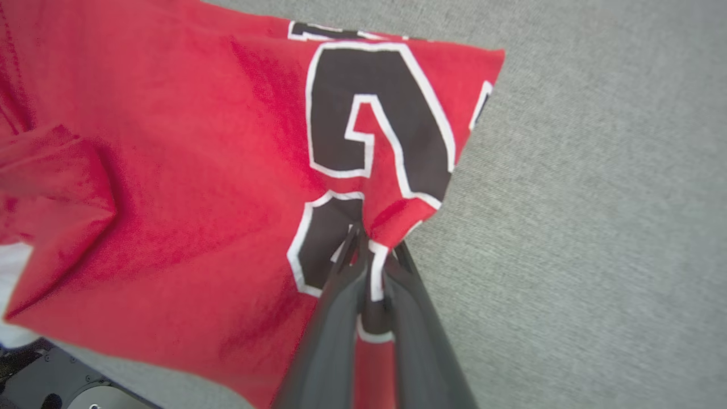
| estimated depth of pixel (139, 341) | 12 cm |
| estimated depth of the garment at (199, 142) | 12 cm |
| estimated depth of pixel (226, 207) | 12 cm |
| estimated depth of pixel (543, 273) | 13 cm |
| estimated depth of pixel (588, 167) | 13 cm |
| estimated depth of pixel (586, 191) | 13 cm |
